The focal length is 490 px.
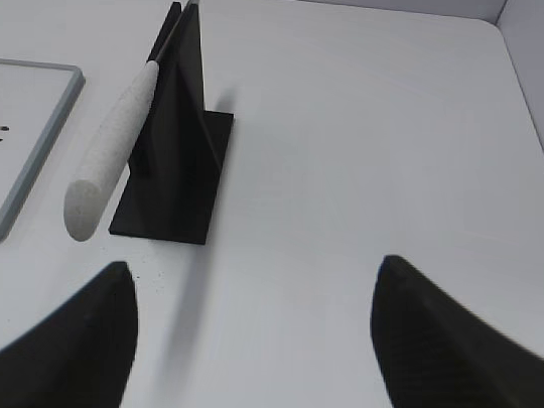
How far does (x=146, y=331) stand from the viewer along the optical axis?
353mm

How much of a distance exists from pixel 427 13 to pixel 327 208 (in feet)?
1.18

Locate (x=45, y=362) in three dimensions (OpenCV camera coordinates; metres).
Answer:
(-0.035, 0.025, 0.077)

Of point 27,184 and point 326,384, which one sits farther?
point 27,184

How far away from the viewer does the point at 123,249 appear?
1.294ft

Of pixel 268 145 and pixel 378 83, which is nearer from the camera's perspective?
pixel 268 145

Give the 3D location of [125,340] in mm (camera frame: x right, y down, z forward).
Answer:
(-32, 30, 110)

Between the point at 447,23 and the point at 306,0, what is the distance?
0.595 feet

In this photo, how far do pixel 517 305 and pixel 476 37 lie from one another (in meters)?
0.36

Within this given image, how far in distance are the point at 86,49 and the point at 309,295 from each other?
1.246ft

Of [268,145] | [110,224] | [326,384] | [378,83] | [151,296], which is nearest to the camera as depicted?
[326,384]

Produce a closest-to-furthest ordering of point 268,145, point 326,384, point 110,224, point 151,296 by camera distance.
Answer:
point 326,384 → point 151,296 → point 110,224 → point 268,145

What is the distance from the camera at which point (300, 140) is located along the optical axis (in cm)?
48.3

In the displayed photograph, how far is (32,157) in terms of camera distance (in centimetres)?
43.9

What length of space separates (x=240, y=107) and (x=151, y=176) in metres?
0.19

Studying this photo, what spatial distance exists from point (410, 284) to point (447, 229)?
0.34m

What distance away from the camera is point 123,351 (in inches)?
4.30

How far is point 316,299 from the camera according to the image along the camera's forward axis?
377mm

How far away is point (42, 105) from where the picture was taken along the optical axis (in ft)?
1.58

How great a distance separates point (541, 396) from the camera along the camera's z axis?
0.07 metres

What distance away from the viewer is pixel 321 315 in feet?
1.21

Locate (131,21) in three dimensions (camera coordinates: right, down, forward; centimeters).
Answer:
(-16.9, -21.9, 59.0)

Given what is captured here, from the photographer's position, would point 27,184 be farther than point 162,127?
Yes
